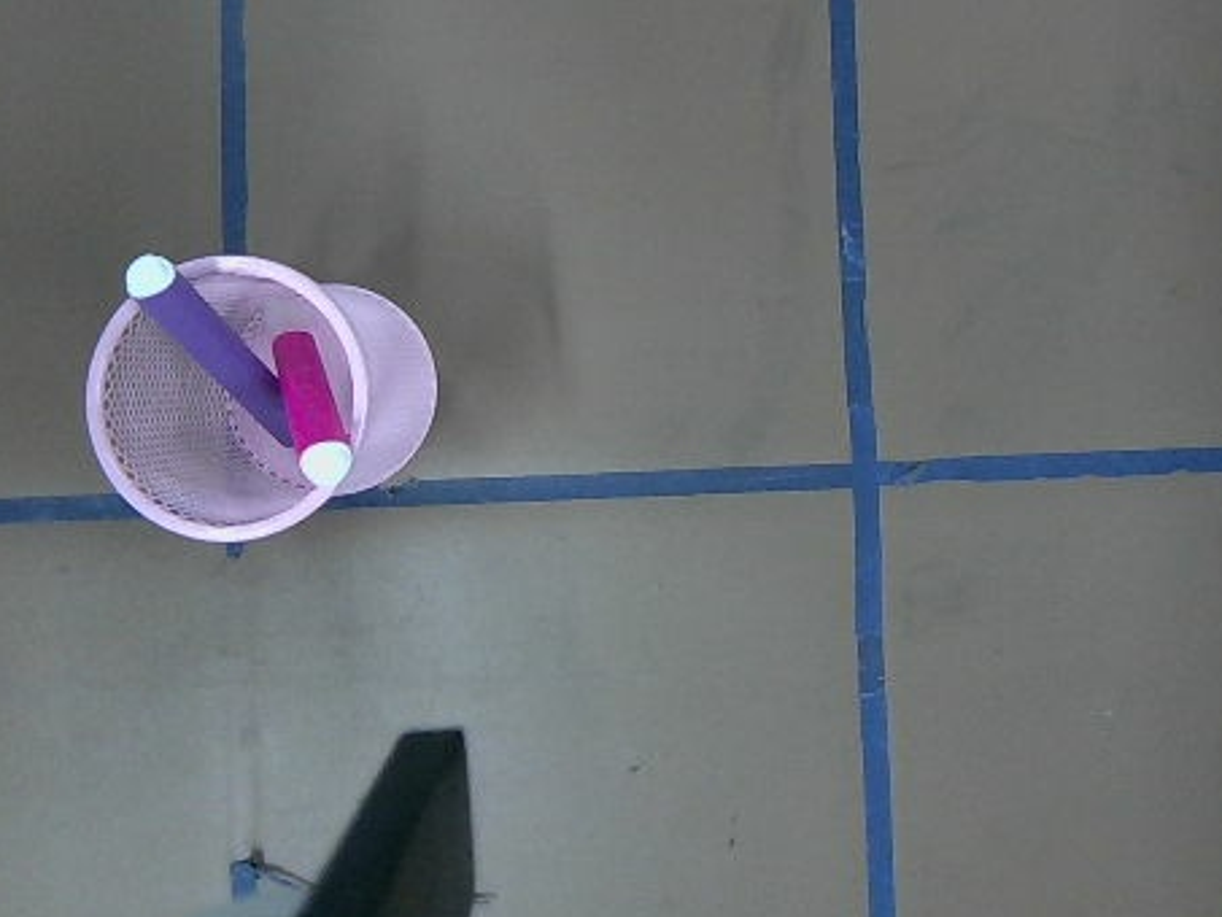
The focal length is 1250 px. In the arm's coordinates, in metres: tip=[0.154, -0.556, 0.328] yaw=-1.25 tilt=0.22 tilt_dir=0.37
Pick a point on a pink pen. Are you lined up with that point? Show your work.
Pink pen: at (316, 422)
Going straight down, the gripper lands at: (796, 539)
Offset right in the picture ≈ -0.152 m
Offset up in the picture ≈ 0.047 m
Picture right, in the arm's axes = (cos(yaw), sin(yaw)) = (cos(-1.25), sin(-1.25)) = (0.315, -0.949)
Picture up, in the arm's axes = (-sin(yaw), cos(yaw)) = (0.949, 0.315)
Move = offset right * picture right + offset up * picture up = -0.152 * (0.315, -0.949) + 0.047 * (0.949, 0.315) = (-0.003, 0.159) m
New position = tip + move = (0.154, -0.556) + (-0.003, 0.159) = (0.151, -0.397) m
Length of the move = sqrt((-0.003)^2 + 0.159^2) = 0.159 m
Lined up (within 0.02 m)? 0.159 >= 0.02, so no
